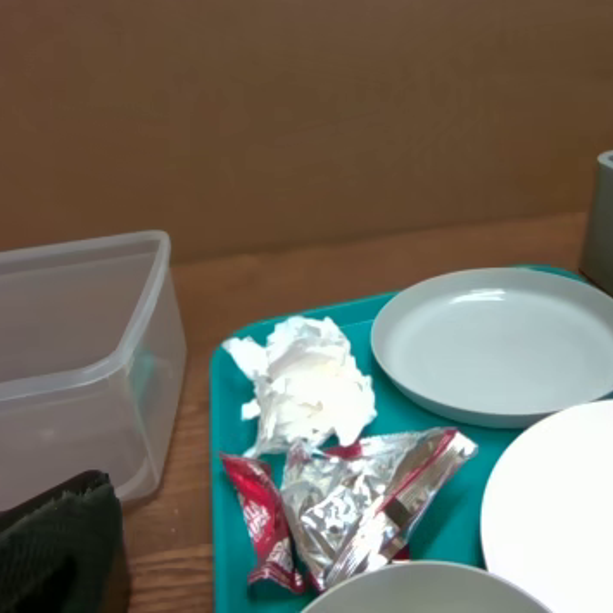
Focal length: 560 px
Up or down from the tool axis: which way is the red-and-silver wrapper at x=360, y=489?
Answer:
Down
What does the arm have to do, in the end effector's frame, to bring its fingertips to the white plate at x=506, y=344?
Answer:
Right by 0.088 metres; down by 0.139 metres; forward by 0.292 metres
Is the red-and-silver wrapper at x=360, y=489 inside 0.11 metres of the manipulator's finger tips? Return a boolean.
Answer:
False
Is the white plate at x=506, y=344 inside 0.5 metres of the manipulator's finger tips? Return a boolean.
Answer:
True
